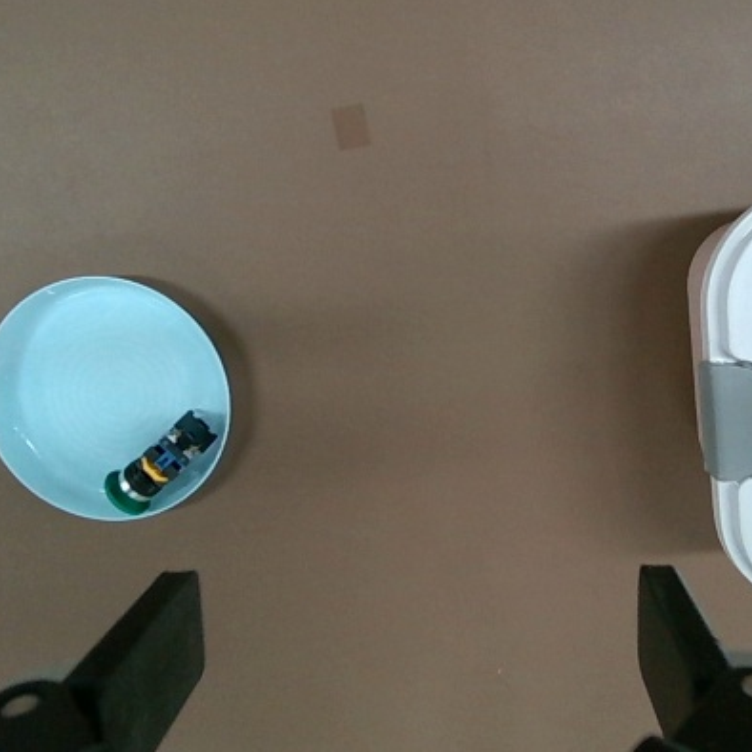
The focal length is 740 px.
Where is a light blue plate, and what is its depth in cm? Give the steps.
Position in the image: (98, 361)
Edge pixels: (105, 277), (105, 520)
Size in the image = 520 - 277 = 243 px
Actual size: about 18.2 cm
Depth = focal length * actual size / size in the image = 740 * 18.2 / 243 = 55.4 cm
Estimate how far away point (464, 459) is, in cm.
55.8
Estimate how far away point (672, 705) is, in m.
0.121
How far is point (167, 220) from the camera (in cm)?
53.8
